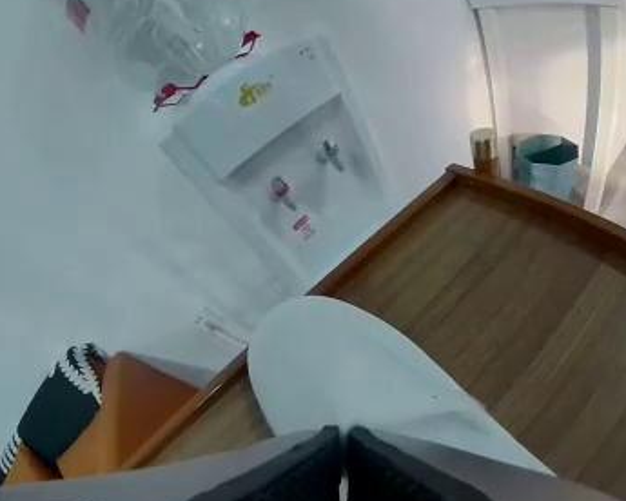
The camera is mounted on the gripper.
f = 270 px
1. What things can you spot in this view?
I can see a white water dispenser with two taps, a brown wooden surface with a raised rim, a white rounded flat object, a teal container, a gold-topped object, a clear plastic bag with red trim, and some orange and dark green items.
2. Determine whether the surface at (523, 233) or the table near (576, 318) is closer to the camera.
table near (576, 318)
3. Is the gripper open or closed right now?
It looks closed, or very nearly so, with its dark fingertips meeting at the bottom of the view.
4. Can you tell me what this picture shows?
A tilted view from above a gripper shows its dark fingertips by a pale rounded object at the edge of a wood-grain surface, with a white appliance and various items beyond it.
